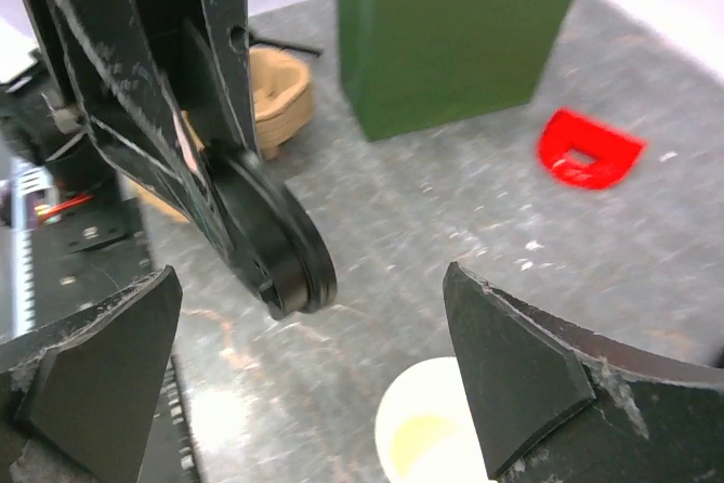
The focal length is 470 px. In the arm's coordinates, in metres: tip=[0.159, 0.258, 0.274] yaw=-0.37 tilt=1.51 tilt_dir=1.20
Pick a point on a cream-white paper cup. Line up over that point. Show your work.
Cream-white paper cup: at (428, 447)
Going straight down, the gripper lands at: (330, 443)
Offset right in the picture ≈ 0.074 m
Offset up in the picture ≈ -0.006 m
Picture right, in the arm's axes = (cos(yaw), sin(yaw)) = (cos(-0.37), sin(-0.37)) = (0.932, -0.362)
Picture up, in the arm's axes = (-sin(yaw), cos(yaw)) = (0.362, 0.932)
Move = offset right × picture right + offset up × picture up = 0.074 × (0.932, -0.362) + (-0.006) × (0.362, 0.932) = (0.067, -0.032) m
Target = tip + move = (0.159, 0.258) + (0.067, -0.032) = (0.226, 0.226) m
Length of the move = √(0.067² + (-0.032)²) = 0.074 m
Lined up already (within 0.02 m)? 0.074 ≥ 0.02, so no
